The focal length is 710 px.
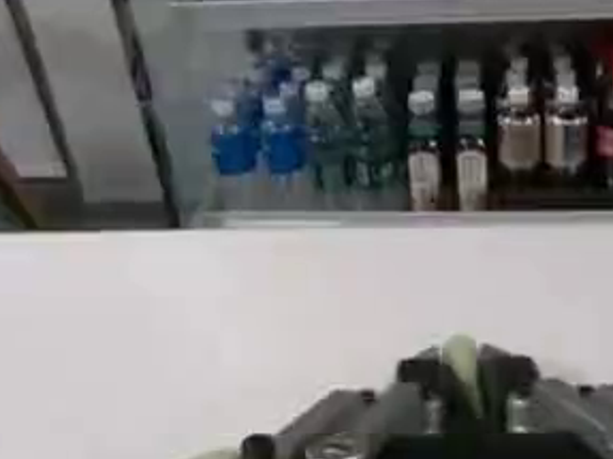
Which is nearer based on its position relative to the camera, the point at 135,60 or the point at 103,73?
the point at 135,60

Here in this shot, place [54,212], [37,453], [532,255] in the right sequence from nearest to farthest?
1. [37,453]
2. [532,255]
3. [54,212]

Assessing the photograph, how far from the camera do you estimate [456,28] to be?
116.0 centimetres

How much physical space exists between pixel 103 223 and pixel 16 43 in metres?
0.47

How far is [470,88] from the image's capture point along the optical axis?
1.03 metres

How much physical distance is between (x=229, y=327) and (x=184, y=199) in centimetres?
89.4

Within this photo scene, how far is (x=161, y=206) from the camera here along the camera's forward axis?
1.97m

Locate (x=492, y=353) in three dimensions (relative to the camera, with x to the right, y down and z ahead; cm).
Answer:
(6.0, 4.0, 22.1)

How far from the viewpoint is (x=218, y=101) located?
113.2 centimetres

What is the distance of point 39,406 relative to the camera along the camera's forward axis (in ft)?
0.80

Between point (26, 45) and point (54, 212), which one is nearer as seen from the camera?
point (26, 45)

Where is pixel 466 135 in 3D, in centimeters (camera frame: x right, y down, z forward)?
(23.8, -13.9, 102.6)

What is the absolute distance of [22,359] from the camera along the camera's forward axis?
0.27 m

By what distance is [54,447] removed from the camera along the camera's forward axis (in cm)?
22.6

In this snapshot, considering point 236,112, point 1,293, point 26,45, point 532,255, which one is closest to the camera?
point 532,255

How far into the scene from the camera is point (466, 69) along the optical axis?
108.9 cm

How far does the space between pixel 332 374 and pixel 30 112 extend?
6.036ft

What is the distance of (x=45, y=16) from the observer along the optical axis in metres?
1.77

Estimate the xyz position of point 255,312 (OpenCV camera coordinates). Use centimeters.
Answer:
(-1.7, 3.0, 26.6)

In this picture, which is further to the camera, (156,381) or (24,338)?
(24,338)

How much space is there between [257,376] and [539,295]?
4.00 inches

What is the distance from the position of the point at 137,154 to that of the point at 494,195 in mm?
1124

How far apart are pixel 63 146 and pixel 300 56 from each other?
0.92m
